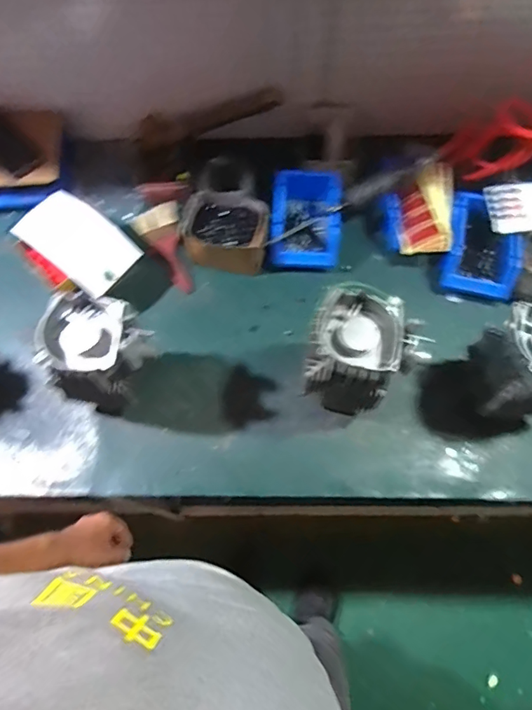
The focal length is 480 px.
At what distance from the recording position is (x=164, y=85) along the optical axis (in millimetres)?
1112

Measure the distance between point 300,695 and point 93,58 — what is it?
3.860 feet

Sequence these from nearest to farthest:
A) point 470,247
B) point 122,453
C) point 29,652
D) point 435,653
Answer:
1. point 29,652
2. point 122,453
3. point 470,247
4. point 435,653

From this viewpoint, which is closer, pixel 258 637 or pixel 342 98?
pixel 258 637

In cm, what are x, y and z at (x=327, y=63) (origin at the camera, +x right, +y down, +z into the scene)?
(11.6, -54.8, 89.3)

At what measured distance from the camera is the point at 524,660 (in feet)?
4.496

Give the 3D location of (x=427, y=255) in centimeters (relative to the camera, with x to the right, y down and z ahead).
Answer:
(30.4, -18.8, 90.6)

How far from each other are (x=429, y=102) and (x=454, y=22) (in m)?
0.142

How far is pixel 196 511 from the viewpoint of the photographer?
1342mm

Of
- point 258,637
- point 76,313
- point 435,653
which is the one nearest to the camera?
point 258,637

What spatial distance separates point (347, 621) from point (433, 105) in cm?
130.9

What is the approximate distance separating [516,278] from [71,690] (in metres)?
0.873

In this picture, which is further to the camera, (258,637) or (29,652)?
(258,637)

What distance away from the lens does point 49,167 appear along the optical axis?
0.927 meters

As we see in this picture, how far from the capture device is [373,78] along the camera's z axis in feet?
3.039

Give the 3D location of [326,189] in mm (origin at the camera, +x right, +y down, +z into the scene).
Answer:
(117, -322, 927)

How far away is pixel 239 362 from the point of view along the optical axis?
34.43 inches

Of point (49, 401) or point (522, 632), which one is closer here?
point (49, 401)

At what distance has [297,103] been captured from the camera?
95.4 cm

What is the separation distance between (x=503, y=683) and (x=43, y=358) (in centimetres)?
144.1

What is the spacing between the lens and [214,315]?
909mm

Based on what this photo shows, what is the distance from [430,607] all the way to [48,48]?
169.8 cm

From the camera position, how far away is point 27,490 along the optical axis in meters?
0.783
